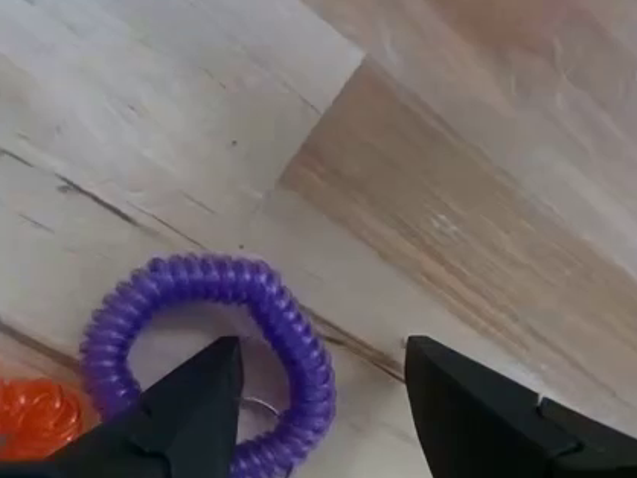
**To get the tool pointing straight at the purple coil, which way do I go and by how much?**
0.020 m left; 0.018 m up

